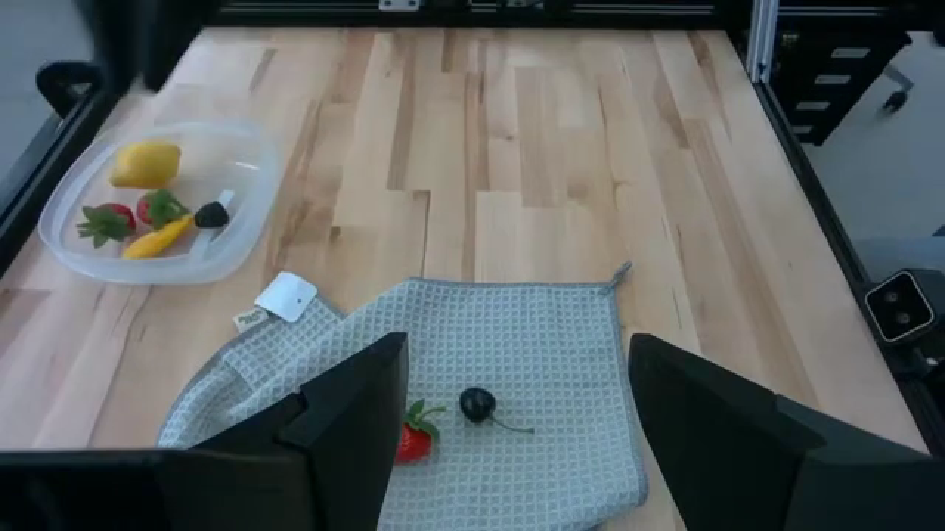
In the photo, the small white tag at (x=291, y=297) is found to the left of the gripper.
In the photo, the red berry at (x=104, y=226) is found to the left of the gripper.
The fingertips would come level with the red berry at (x=104, y=226) after a forward move of 285mm.
